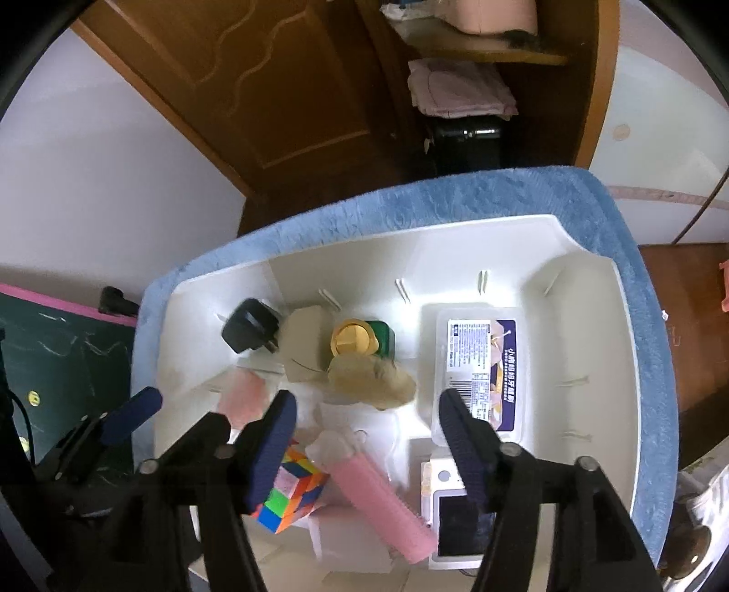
Measure the straight-line distance from the printed label @ <479, 374> to the spot at pixel <596, 196>. A rough figure will do. Answer: Approx. 0.22 m.
How distant is the colour cube @ <291, 492> from the gold lid @ <359, 339>? A rough figure will do. Answer: Approx. 0.11 m.
What depth does the camera see the black charger plug @ <250, 326> at? A rough figure will do. Answer: Approx. 0.21 m.
What's the distance from my viewpoint to the spot at pixel <287, 350>? A rough figure will do. Answer: Approx. 0.21 m.
